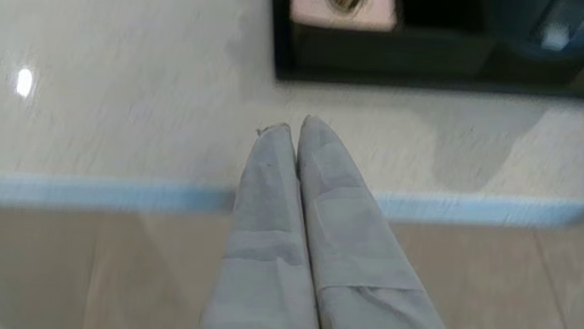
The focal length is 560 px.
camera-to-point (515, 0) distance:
521 millimetres.
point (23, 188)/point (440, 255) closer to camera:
Point (23, 188).
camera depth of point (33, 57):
470 millimetres.
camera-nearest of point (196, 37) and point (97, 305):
Point (196, 37).
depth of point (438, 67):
494 millimetres.
